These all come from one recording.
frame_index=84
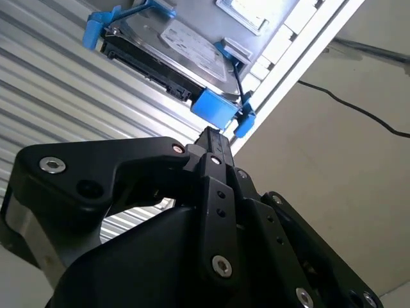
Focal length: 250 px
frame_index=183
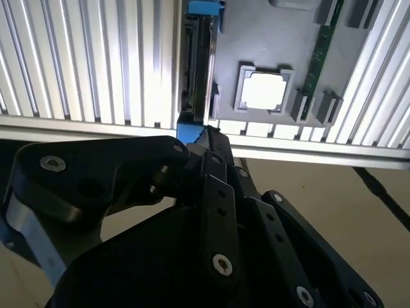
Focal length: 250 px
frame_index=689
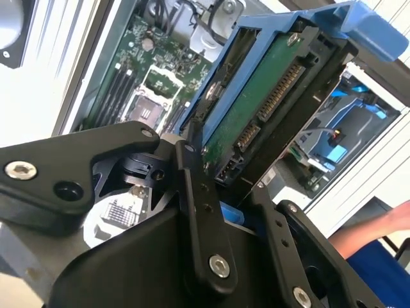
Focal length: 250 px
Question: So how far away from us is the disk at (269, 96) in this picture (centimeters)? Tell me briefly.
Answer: Close to 10cm.

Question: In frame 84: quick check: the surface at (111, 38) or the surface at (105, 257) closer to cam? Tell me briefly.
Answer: The surface at (105, 257) is closer.

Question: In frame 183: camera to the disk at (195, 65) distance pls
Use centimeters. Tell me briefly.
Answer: The depth is 16cm.

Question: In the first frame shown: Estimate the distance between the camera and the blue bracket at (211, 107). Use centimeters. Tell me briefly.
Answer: 17cm from the camera.

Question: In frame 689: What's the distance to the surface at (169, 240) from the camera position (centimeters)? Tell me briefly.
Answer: Approximately 8cm.

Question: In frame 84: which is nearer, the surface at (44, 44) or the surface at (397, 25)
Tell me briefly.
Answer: the surface at (44, 44)

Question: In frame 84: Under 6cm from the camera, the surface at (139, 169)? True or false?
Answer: False

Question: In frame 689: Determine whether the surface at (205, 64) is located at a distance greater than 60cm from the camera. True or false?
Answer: False

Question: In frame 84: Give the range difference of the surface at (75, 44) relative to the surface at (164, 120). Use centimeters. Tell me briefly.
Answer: Something like -5cm.

